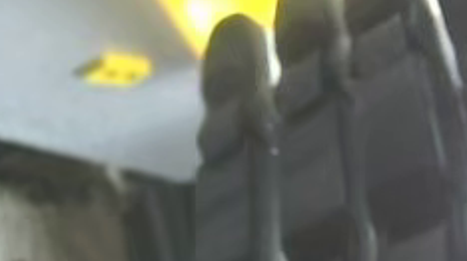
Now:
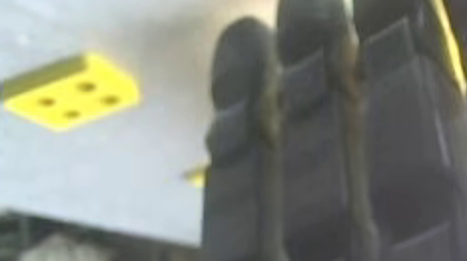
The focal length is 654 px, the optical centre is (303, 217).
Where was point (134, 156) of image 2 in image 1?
[12, 43]
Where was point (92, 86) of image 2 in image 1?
out of view
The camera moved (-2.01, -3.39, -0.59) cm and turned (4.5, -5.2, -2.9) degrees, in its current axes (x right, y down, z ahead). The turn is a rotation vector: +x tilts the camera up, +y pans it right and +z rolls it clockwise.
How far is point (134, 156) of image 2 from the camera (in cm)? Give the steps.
In image 1: (12, 43)
Lens distortion: small
With the camera's turn undone = (12, 43) rotated by (-4.5, 5.2, 2.9) degrees = (92, 90)
Disparity in y = 90 - 156 = -66 px
Pixels from centre = 90 - 217 = -127 px
Depth = (focal length * move down - pixels from centre * move ahead) / disparity = (654 * (-3.39) - (-127) * (-0.59)) / (-66) = (-2217.06 - 74.93) / (-66) = -2291.99 / (-66) = 34.7 cm
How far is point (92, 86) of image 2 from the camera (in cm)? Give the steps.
In image 1: out of view, so can't triangulate
Depth: about 25.7 cm
